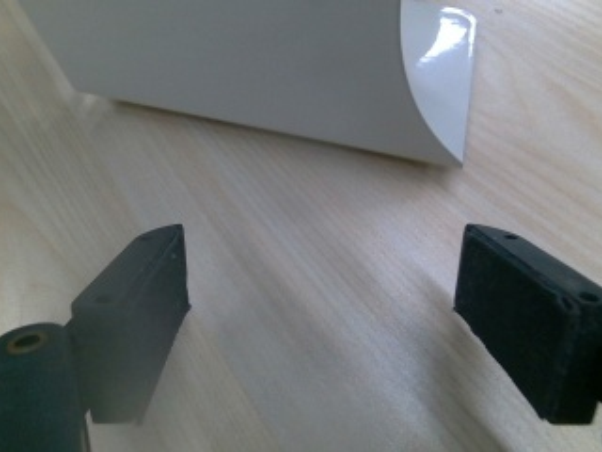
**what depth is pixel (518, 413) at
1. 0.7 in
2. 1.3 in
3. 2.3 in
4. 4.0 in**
4

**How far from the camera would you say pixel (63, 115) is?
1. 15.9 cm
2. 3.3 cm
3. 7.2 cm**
1

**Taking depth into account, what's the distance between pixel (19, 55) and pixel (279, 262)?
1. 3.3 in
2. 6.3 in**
2

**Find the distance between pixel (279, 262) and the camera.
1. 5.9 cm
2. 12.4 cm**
2

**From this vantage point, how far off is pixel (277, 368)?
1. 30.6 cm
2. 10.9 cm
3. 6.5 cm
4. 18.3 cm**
2

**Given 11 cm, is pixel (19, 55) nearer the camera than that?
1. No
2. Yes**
1

